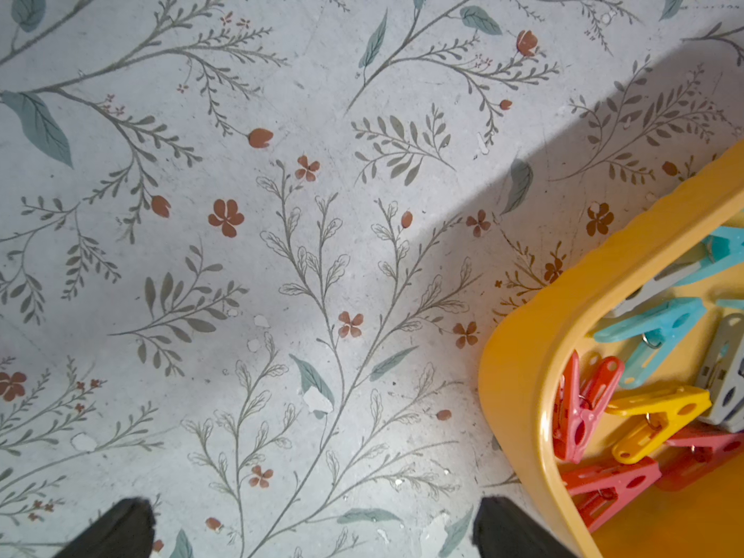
Q: The yellow clothespin at 668,407 sits on which side of the fingers, left or right? Reply in plain English.
A: Right.
Q: how much to nudge the hand left or right for the red clothespin at 615,482
Roughly is fine. Reply in plain English.
A: Roughly 15 centimeters right.
Q: For the fingers to point straight at the teal clothespin at 668,321, how much horizontal and vertical travel is needed? Roughly is fine. Reply in plain English.
A: Move 17 centimeters right and 0 centimeters up to align with the teal clothespin at 668,321.
Q: How far forward of the tool tip is the teal clothespin at 668,321, along the tool axis? Roughly is fine. Reply in plain English.
A: 10 centimeters or so.
Q: Tell me how much farther the gripper must advance to line up with the red clothespin at 615,482. Roughly is fine. Reply in plain English.
A: 7 centimeters or so.
Q: How far does the TCP still need to travel forward to reach the level of the yellow clothespin at 668,407? Roughly is fine. Reply in plain English.
A: About 8 centimeters.
